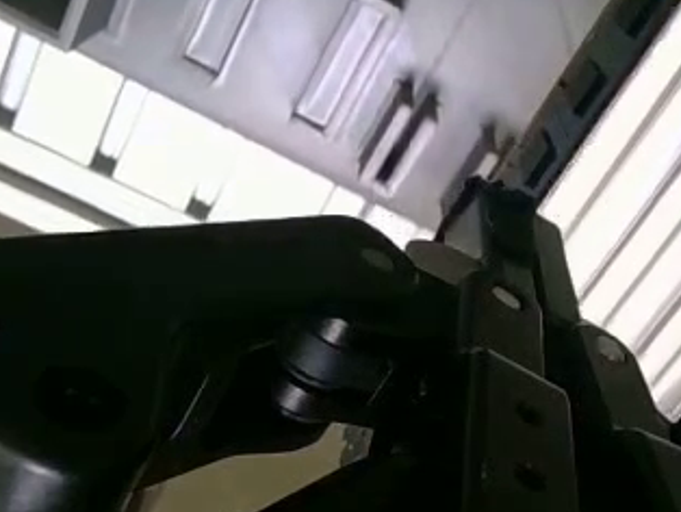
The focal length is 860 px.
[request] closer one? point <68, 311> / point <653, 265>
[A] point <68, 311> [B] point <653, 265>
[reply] [A] point <68, 311>
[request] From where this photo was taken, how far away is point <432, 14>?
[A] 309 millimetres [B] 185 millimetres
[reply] [A] 309 millimetres
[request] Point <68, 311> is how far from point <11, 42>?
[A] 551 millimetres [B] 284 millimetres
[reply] [B] 284 millimetres
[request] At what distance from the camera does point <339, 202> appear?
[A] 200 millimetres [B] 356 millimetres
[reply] [B] 356 millimetres
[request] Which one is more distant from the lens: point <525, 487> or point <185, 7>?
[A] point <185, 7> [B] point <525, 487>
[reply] [A] point <185, 7>
